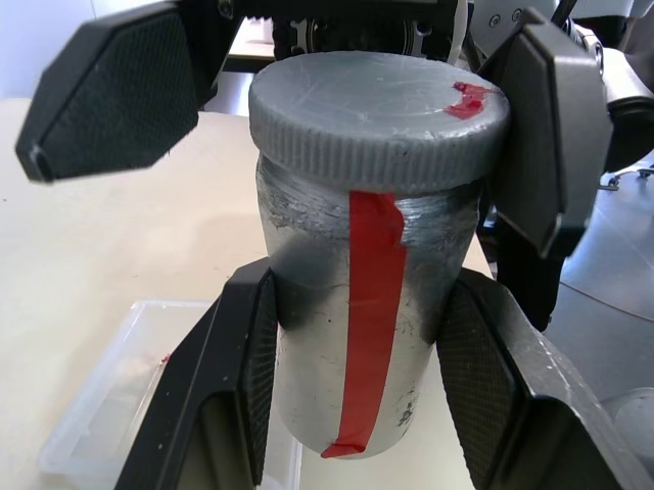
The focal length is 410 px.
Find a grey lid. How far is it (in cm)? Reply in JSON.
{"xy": [353, 119], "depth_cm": 6.2}
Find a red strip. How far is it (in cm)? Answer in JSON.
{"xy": [378, 252], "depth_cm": 6.7}
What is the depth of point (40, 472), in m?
0.188
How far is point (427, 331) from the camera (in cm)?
8.5
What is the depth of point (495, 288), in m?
0.078
